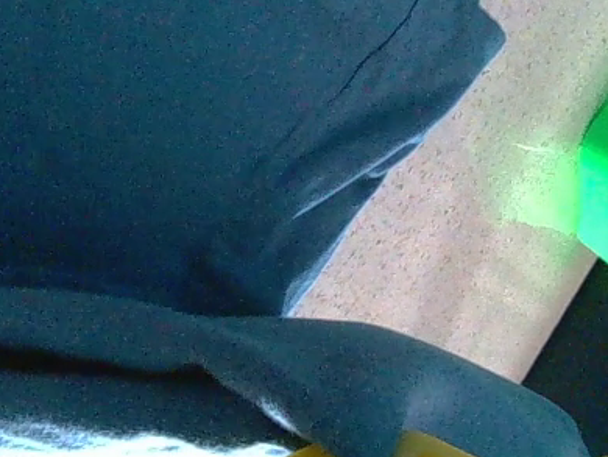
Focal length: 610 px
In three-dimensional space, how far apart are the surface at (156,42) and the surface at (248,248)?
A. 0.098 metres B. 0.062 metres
A.
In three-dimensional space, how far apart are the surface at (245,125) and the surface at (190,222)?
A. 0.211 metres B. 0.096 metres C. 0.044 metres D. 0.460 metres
C.
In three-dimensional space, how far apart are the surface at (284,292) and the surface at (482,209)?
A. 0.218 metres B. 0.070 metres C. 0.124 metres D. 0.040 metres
A.
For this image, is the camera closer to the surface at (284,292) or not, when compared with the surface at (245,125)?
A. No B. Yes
A.
